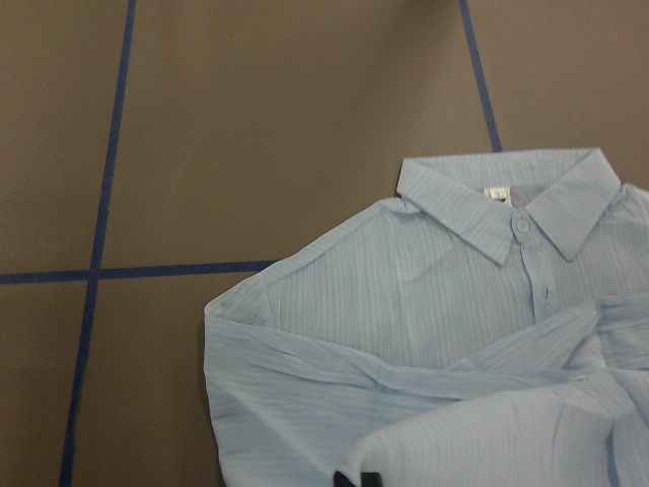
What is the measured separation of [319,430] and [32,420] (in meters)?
0.234

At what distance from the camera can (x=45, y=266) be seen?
1.428ft

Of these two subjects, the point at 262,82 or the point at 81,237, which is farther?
the point at 262,82

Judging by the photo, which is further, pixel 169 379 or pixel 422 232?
pixel 422 232

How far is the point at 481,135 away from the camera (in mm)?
497

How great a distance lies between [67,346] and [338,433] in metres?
0.243

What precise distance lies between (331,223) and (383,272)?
7.1cm

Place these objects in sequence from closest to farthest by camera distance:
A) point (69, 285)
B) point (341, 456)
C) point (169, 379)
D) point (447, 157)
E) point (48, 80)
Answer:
1. point (341, 456)
2. point (169, 379)
3. point (69, 285)
4. point (447, 157)
5. point (48, 80)

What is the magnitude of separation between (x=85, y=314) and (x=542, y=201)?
0.438m

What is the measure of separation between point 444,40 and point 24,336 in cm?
53.0

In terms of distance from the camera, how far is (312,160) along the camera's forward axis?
1.583 feet

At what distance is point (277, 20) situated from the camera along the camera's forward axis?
1.826ft

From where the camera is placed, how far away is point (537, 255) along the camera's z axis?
43.7 centimetres

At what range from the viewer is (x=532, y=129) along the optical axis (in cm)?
50.1

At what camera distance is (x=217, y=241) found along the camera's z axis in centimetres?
44.6

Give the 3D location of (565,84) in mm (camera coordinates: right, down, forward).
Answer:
(268, -180, 525)

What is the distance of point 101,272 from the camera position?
0.433 meters

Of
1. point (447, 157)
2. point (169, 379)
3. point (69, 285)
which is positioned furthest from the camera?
point (447, 157)

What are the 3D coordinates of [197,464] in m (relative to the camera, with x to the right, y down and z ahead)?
(-0.101, 0.172, 0.372)

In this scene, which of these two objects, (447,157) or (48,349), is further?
(447,157)

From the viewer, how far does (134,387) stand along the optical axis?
394 mm

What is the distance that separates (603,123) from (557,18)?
0.506 ft

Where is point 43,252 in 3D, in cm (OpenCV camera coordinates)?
(-26.4, 0.5, 44.1)
